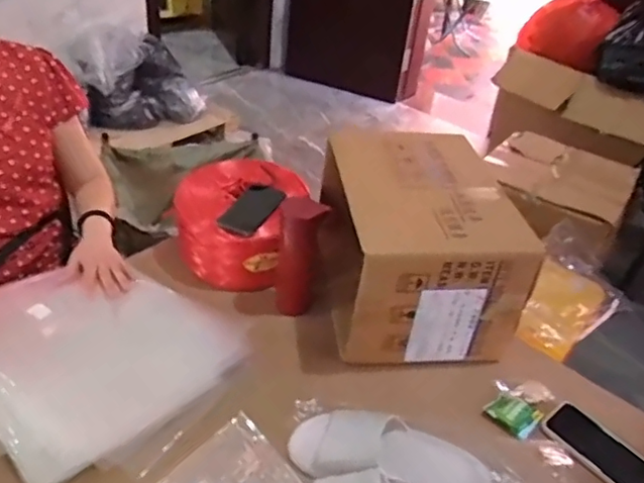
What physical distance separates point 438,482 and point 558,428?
24.2 cm

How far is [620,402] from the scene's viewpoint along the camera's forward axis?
0.950 meters

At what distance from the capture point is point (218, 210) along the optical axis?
1.103 m

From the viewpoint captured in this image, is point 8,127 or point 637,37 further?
point 637,37

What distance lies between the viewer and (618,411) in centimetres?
93.7

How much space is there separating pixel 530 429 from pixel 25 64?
108.1cm

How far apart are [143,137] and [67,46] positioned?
0.517 meters

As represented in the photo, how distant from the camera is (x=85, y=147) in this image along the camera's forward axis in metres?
1.229

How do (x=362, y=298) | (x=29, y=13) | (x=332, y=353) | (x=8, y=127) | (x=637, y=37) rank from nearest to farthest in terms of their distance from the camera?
(x=362, y=298) < (x=332, y=353) < (x=8, y=127) < (x=637, y=37) < (x=29, y=13)

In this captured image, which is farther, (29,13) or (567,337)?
(29,13)

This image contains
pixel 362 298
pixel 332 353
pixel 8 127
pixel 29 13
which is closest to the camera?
pixel 362 298

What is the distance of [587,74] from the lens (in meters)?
2.052

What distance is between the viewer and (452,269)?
0.873m

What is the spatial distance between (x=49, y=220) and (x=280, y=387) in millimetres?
623

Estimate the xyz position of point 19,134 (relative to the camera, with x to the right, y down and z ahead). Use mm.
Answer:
(-551, -194, 1095)

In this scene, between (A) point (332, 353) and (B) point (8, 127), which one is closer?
(A) point (332, 353)

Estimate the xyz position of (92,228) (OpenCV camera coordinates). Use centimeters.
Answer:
(-42.6, -2.3, 111.6)

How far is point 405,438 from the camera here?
81.3 cm

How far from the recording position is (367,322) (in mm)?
913

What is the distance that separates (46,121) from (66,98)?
0.062 meters

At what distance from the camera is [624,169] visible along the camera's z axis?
196.3 centimetres

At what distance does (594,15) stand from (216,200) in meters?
1.655

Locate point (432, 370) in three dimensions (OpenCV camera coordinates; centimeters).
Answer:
(17.9, 20.8, 97.3)
